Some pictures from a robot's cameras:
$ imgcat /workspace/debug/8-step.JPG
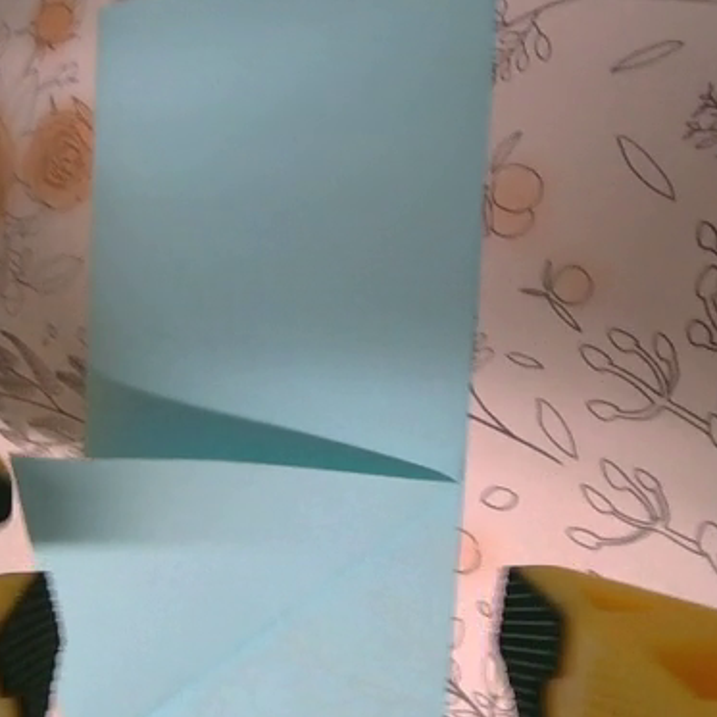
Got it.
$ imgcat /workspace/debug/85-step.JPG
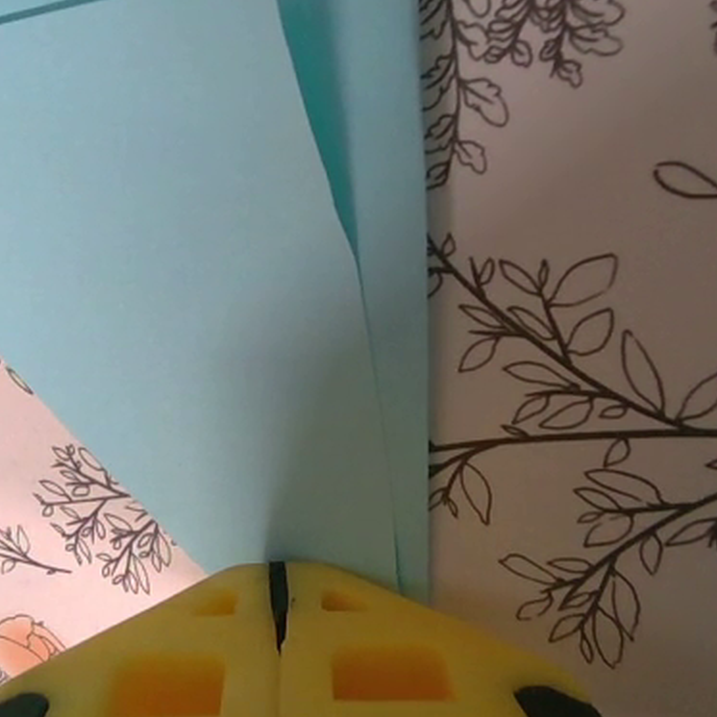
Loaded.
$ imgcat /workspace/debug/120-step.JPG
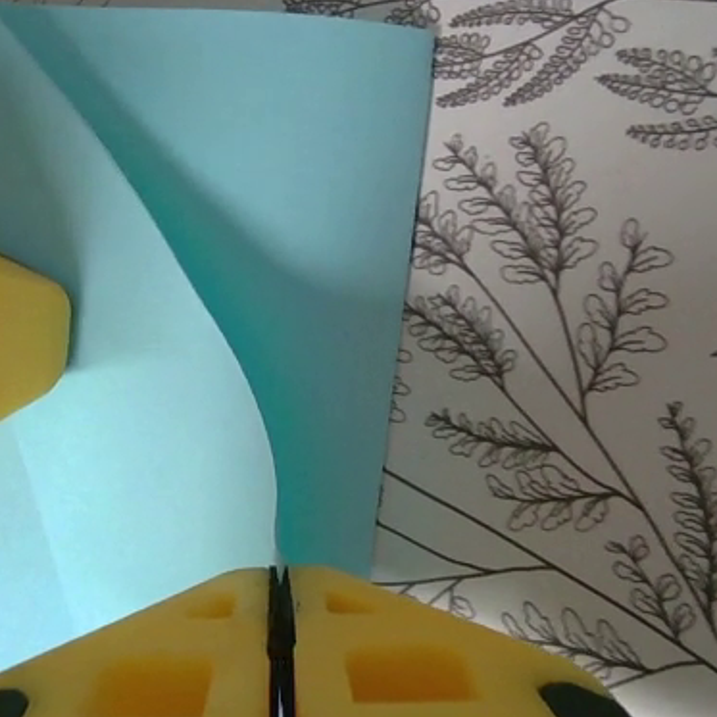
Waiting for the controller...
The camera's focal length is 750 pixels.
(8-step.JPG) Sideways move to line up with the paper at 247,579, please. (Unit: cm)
Left 0.6 centimeters.
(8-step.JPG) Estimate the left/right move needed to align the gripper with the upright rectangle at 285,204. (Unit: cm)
Right 0.3 centimeters.
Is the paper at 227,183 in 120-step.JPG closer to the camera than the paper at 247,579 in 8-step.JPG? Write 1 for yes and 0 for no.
1
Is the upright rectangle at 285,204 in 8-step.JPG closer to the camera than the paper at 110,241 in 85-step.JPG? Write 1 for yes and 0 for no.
0
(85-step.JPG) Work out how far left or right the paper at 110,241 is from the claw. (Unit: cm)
Left 1.9 centimeters.
